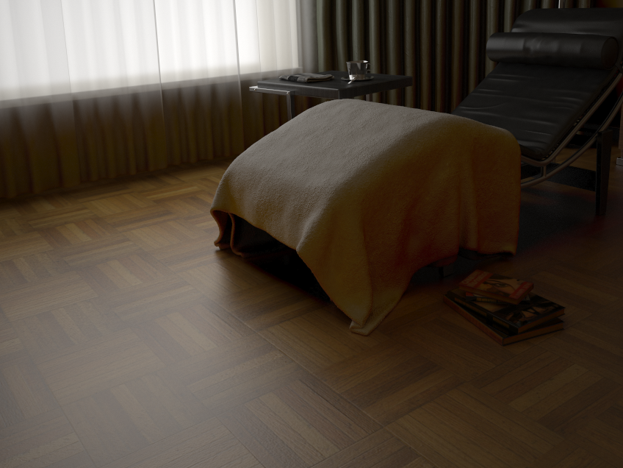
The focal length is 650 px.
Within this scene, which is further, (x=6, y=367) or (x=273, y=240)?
(x=273, y=240)

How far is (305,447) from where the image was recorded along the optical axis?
1374 millimetres

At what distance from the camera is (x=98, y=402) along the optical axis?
5.09 feet

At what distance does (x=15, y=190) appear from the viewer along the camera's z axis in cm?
301

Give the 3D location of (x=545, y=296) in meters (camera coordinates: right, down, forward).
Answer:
(0.69, 0.18, 1.95)

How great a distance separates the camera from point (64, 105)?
3022 millimetres

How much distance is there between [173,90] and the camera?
334cm

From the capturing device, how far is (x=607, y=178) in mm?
2553

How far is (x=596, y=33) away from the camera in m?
2.54

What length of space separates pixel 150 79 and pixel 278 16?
86 centimetres

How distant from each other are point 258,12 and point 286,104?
0.56 metres

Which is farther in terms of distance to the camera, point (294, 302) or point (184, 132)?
point (184, 132)

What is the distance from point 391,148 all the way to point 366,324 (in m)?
0.50

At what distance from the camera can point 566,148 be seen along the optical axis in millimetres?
3652

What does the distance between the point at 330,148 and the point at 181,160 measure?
169cm

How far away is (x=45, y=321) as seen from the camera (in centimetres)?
194

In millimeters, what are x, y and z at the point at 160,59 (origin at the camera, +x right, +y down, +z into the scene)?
(-782, -895, 3288)

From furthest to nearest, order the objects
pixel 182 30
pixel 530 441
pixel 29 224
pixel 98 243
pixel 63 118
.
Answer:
pixel 182 30, pixel 63 118, pixel 29 224, pixel 98 243, pixel 530 441

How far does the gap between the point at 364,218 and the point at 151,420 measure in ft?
2.47

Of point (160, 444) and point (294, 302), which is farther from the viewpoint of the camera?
point (294, 302)

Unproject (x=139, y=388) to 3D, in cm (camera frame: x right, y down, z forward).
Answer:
(-41, 36, 160)

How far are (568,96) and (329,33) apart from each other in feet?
5.37

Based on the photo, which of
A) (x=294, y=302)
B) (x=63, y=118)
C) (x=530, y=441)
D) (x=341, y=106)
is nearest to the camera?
(x=530, y=441)
